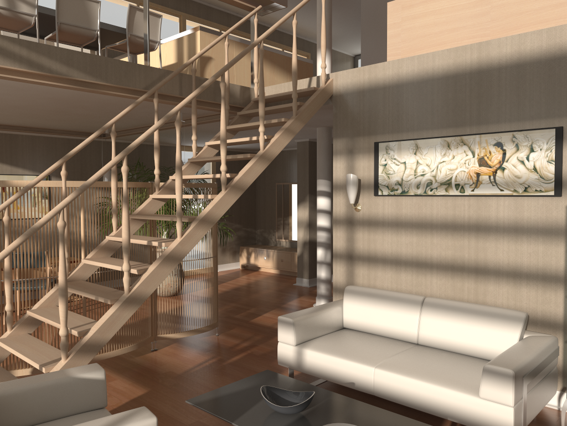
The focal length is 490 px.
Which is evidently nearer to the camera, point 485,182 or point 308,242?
point 485,182

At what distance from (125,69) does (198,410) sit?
291 centimetres

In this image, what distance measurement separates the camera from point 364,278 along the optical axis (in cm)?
460

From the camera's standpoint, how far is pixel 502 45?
3696mm

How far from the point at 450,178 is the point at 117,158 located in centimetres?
257

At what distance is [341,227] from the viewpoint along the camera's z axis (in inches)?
187

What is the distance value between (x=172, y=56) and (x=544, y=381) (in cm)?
563

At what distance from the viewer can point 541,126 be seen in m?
3.53

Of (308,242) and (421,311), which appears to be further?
(308,242)

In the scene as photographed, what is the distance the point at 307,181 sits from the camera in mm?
7991

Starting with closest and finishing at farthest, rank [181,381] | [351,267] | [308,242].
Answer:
[181,381], [351,267], [308,242]

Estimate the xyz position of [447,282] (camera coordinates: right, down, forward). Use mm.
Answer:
(1351, 569, 4055)

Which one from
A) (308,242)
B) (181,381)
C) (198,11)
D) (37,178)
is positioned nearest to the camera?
(37,178)

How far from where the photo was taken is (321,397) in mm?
2978

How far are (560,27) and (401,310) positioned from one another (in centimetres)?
232

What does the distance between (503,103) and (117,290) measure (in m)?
3.18

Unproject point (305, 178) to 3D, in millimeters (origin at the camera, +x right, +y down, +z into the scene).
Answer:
(357, -556, 8012)

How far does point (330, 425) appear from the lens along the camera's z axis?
2.59 meters

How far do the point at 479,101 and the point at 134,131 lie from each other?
5.00 m

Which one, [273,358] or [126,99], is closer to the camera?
[273,358]

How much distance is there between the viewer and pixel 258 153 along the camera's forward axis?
4.12 m

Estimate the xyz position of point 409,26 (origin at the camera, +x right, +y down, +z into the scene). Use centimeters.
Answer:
(113, -168, 442)

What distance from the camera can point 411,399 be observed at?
3073mm
